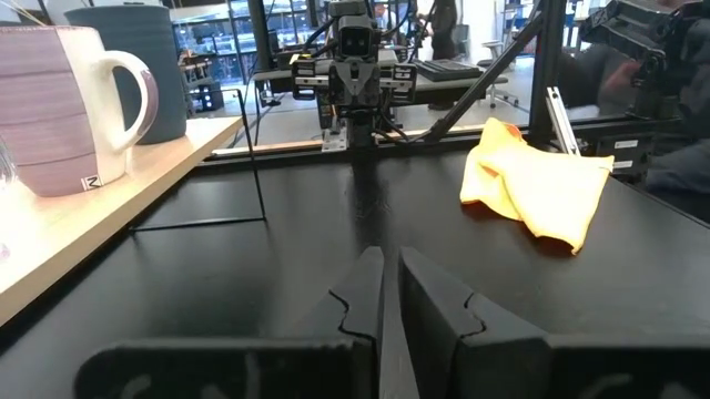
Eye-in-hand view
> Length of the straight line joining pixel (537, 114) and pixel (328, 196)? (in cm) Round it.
Estimated: 45 cm.
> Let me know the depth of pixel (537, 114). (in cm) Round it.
Looks like 70 cm.
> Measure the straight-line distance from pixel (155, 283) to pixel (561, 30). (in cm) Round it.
Best guess: 75 cm.
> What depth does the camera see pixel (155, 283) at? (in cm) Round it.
Roughly 40 cm.
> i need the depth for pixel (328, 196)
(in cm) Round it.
It's 57 cm away.
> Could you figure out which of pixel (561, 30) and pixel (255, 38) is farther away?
That would be pixel (255, 38).
